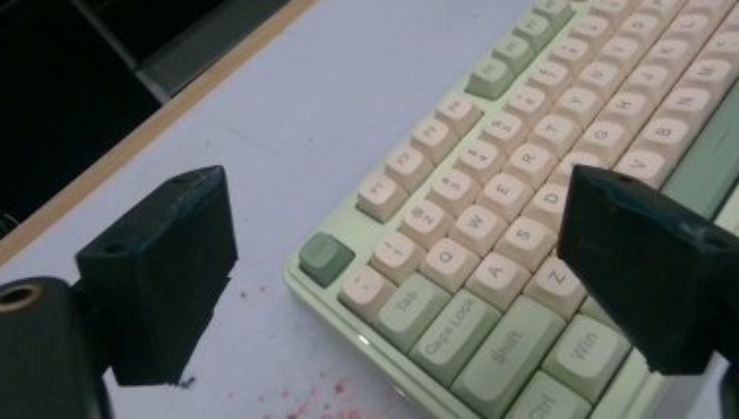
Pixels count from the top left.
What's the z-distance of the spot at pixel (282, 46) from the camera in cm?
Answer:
Roughly 41.3 centimeters.
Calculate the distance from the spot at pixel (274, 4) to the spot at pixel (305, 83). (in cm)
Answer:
Roughly 171.5 centimeters in a straight line.
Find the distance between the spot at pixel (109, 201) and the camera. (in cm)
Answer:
Around 35.1 centimeters.
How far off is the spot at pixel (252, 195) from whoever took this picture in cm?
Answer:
About 28.6 centimeters.
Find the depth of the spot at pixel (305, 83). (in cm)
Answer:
The camera is 35.4 centimeters from the spot at pixel (305, 83).
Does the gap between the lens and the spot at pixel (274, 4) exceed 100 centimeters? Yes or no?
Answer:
Yes.
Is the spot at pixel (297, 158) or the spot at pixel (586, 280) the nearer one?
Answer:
The spot at pixel (586, 280) is nearer the lens.
